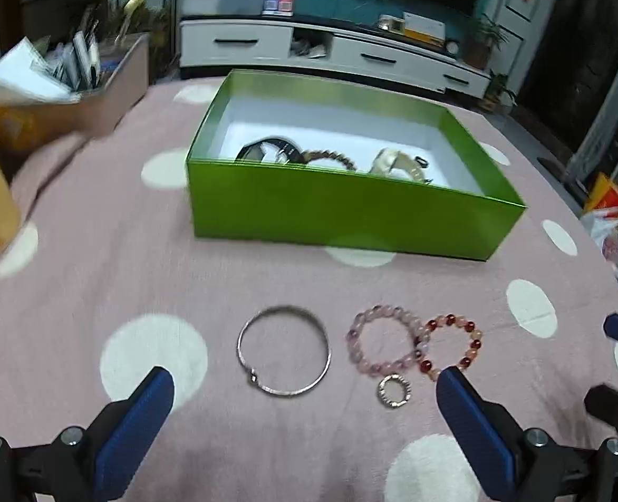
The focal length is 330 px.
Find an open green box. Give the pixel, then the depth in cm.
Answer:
(346,211), 23.4 cm

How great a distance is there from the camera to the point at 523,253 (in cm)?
31.3

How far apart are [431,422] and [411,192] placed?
0.517ft

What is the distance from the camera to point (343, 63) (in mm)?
1681

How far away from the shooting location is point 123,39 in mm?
326

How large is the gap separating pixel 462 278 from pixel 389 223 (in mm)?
90

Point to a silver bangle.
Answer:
(285, 350)

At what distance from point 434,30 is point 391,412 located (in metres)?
2.456

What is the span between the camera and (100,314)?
186 mm

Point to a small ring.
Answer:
(393,391)

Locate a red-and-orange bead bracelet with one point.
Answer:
(452,344)

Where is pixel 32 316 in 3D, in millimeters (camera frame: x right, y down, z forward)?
(-204, 43, 170)

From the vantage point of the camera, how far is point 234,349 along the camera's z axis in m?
0.191

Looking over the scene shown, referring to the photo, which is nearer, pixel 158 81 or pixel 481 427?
pixel 481 427

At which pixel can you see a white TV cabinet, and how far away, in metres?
[330,50], 1.617 metres

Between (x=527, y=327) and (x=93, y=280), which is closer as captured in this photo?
(x=93, y=280)

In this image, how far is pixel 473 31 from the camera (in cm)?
176.0

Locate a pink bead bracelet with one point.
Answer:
(383, 340)

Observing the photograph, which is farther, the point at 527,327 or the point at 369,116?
the point at 369,116

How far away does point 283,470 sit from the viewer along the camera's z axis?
0.479 feet

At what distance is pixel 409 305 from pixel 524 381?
0.121 meters

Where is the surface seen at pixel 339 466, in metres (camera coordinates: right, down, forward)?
(0.018, 0.120, 0.152)

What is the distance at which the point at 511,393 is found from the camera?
19.6cm
